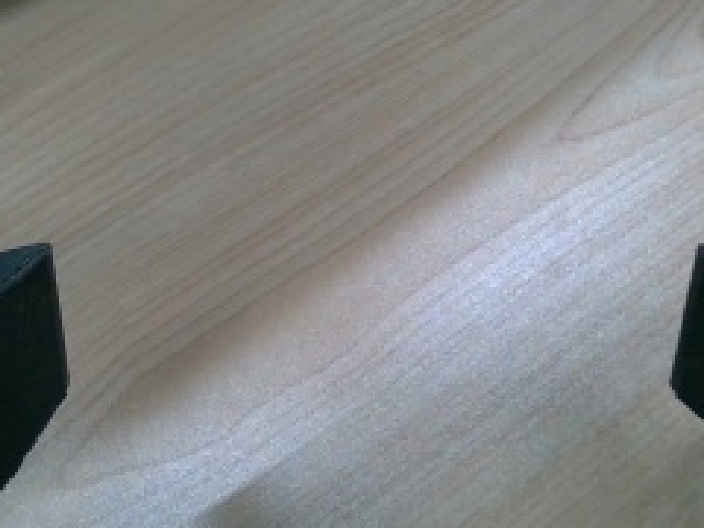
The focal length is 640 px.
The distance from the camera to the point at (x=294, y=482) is 11.4 centimetres.
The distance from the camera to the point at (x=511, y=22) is 17.4 centimetres.
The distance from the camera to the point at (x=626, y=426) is 11.1 centimetres.
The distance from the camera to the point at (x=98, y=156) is 17.2 centimetres.
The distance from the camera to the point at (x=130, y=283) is 14.5 centimetres.
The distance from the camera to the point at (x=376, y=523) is 10.8 centimetres.
